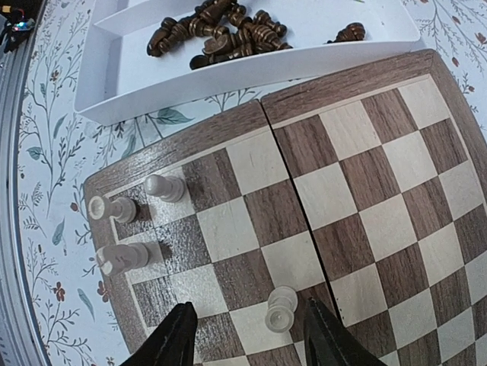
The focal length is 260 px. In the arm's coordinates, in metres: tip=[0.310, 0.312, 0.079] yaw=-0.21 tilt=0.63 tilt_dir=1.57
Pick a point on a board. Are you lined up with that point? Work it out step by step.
Board: at (344, 192)
Where the gripper would land, going straight down: (260, 288)
Offset right in the image: about 0.049 m
Offset up in the image: about 0.052 m
Image right, in the arm's axes = (cos(yaw), sin(yaw)) = (cos(-0.21), sin(-0.21)) = (0.978, -0.208)
Image up, in the arm's axes = (-sin(yaw), cos(yaw)) = (0.208, 0.978)
Move = offset right * image right + offset up * image up = 0.049 * (0.978, -0.208) + 0.052 * (0.208, 0.978) = (0.059, 0.041) m
Target = tip + move = (0.310, 0.312) + (0.059, 0.041) = (0.369, 0.353) m
Distance to move = sqrt(0.059^2 + 0.041^2) = 0.072 m
Lined up (within 0.02 m)? 0.072 >= 0.02, so no
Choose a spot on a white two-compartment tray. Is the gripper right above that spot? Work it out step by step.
White two-compartment tray: at (124, 84)
Where the gripper would land, going straight down: (260, 288)
Offset right in the image: about -0.118 m
Offset up in the image: about 0.159 m
Image right, in the arm's axes = (cos(yaw), sin(yaw)) = (cos(-0.21), sin(-0.21)) = (0.978, -0.208)
Image up, in the arm's axes = (-sin(yaw), cos(yaw)) = (0.208, 0.978)
Move = offset right * image right + offset up * image up = -0.118 * (0.978, -0.208) + 0.159 * (0.208, 0.978) = (-0.082, 0.180) m
Target = tip + move = (0.310, 0.312) + (-0.082, 0.180) = (0.228, 0.492) m
Distance to move = sqrt((-0.082)^2 + 0.180^2) = 0.198 m
Lined up (within 0.02 m)? 0.198 >= 0.02, so no
